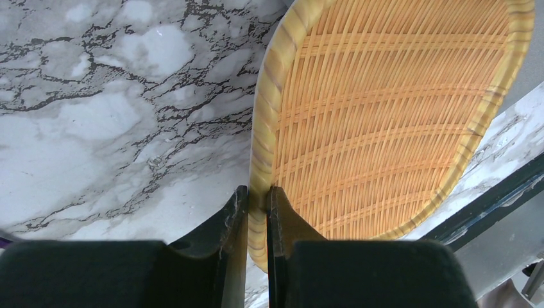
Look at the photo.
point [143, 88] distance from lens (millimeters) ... 132
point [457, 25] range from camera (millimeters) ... 159
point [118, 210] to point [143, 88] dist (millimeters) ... 78
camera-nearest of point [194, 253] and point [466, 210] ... point [194, 253]
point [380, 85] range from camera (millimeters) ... 165
